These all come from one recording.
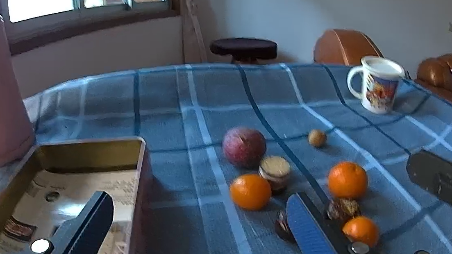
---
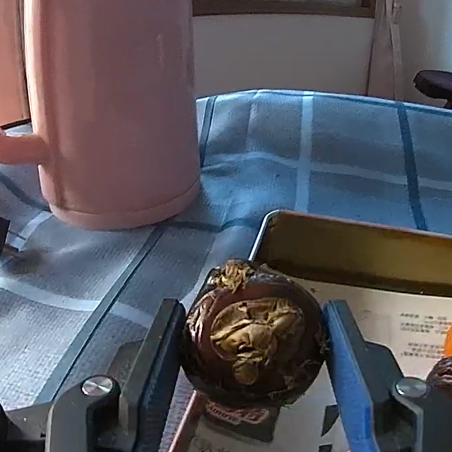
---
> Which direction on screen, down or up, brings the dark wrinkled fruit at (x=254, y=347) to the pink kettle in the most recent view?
up
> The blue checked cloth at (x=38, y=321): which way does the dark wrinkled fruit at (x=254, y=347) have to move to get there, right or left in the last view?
left
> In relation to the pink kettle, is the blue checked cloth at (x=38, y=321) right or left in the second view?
left
